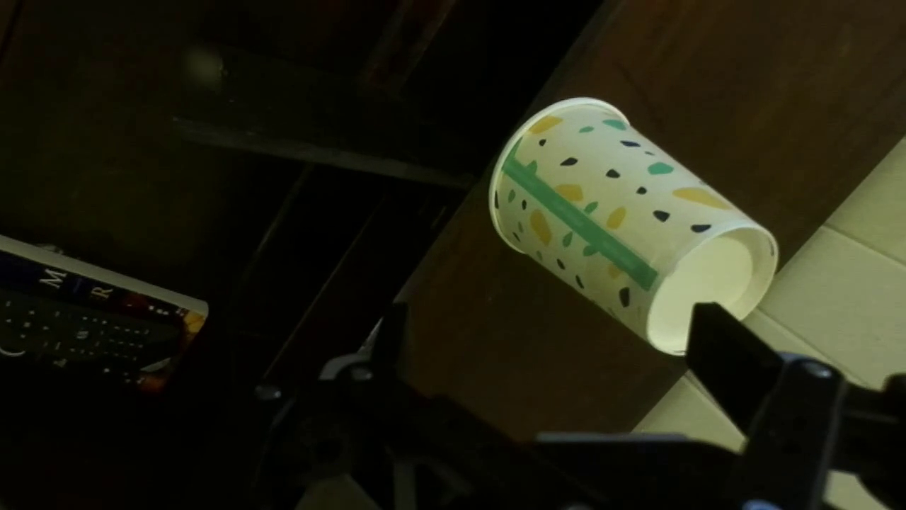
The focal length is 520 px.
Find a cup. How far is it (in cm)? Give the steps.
Location: (602, 207)
Endpoints: (577, 291), (680, 164)
Span in pixels = √((680 - 577)² + (291 - 164)²) = 164 px
Real span ≈ 6.6 cm
Depth = focal length × real span / span in pixels = 520 × 6.6 / 164 = 20.9 cm
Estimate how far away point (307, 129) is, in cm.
26.9
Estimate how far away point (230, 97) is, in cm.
27.7
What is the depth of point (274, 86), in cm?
33.7
